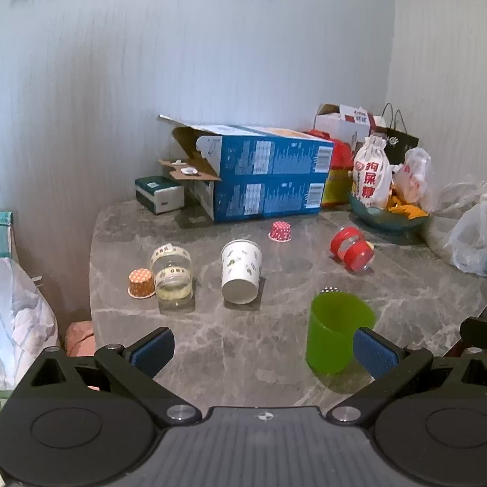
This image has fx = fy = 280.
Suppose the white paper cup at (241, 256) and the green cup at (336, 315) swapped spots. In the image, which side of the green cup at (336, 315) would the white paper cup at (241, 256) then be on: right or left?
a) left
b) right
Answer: b
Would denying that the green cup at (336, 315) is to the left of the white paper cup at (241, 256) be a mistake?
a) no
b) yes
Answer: a
